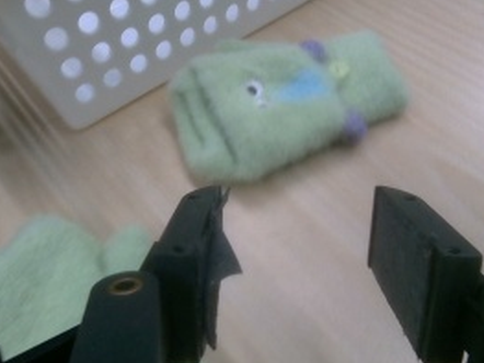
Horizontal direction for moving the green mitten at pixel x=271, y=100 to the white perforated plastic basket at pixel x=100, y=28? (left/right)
Left.
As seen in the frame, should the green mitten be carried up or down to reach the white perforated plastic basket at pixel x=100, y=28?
Up.
